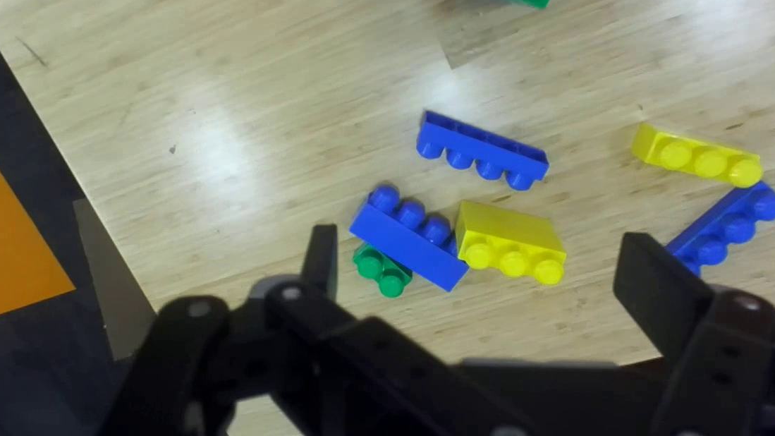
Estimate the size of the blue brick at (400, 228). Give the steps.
Real size: about 12.9 cm
Endpoints: (362, 205), (468, 269)
Size in the image = sqrt((468 - 362)^2 + (269 - 205)^2) = 124 px
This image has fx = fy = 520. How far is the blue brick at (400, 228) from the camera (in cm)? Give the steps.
Distance from the camera = focal length * real size / size in the image = 520 * 12.9 / 124 = 54.1 cm
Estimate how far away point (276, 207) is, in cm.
57.0
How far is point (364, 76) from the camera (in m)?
0.516
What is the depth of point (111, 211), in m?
0.594
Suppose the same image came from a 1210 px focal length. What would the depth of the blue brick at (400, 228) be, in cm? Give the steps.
Distance from the camera = focal length * real size / size in the image = 1210 * 12.9 / 124 = 125.9 cm
